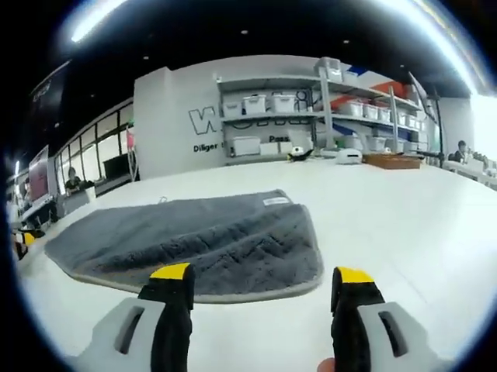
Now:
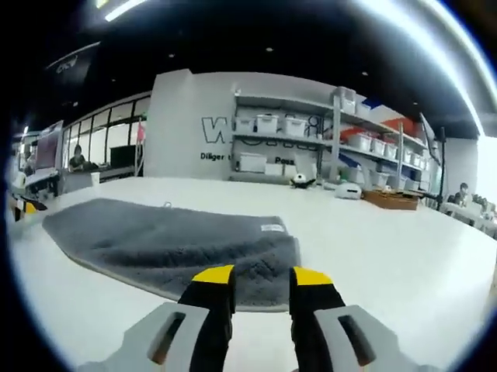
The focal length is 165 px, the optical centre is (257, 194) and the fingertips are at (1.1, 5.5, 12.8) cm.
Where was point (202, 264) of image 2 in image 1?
[202, 253]
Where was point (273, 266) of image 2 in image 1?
[283, 240]
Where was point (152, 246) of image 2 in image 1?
[148, 244]
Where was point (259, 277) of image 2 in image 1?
[268, 255]
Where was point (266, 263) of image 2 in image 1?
[274, 237]
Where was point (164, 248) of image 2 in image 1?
[159, 244]
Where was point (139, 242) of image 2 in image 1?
[135, 244]
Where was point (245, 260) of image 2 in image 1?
[248, 239]
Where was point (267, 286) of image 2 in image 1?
[279, 265]
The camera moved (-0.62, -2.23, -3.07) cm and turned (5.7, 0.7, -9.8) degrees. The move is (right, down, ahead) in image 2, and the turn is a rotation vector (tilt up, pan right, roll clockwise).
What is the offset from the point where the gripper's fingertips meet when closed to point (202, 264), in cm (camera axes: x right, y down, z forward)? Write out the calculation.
In image 1: (202, 253)
Lens distortion: too large to triangulate
Depth by eye ≈ 21.8 cm
Right of the camera ≈ -8.2 cm
Down from the camera ≈ 10.5 cm
From the fingertips = (right, down, depth) − fingertips = (-8.2, 10.5, 21.8) − (1.1, 5.5, 12.8) = (-9.3, 5.0, 9.0) cm
Is that point where the fingertips would close? no
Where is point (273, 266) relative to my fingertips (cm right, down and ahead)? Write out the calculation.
In image 1: (283, 240)
Lens distortion: small
With the camera's turn undone = (283, 240) rotated by (-5.7, -0.7, 9.8) degrees = (272, 262)
Parallax in y = 262 − 266 = -4 px, too small to triangulate
Depth by eye ≈ 20.8 cm
Right of the camera ≈ 2.2 cm
Down from the camera ≈ 10.0 cm
From the fingertips = (right, down, depth) − fingertips = (2.2, 10.0, 20.8) − (1.1, 5.5, 12.8) = (1.1, 4.5, 8.0) cm
Is that point where the fingertips would close? no
